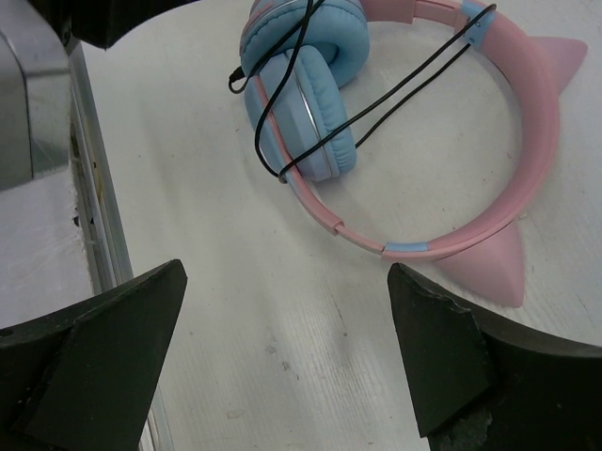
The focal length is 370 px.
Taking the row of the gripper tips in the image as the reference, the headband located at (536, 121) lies above it.
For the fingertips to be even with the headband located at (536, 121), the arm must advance 3.9in.
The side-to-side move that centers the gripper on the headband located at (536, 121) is 5.5in right.
